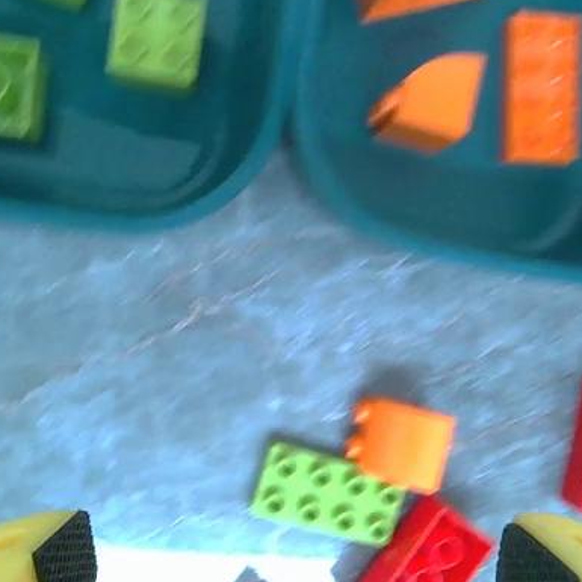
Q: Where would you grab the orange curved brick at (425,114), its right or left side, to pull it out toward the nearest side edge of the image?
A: right
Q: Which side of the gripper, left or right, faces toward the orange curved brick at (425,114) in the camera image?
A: right
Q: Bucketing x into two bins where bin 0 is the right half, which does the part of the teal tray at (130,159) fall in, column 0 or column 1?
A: column 1
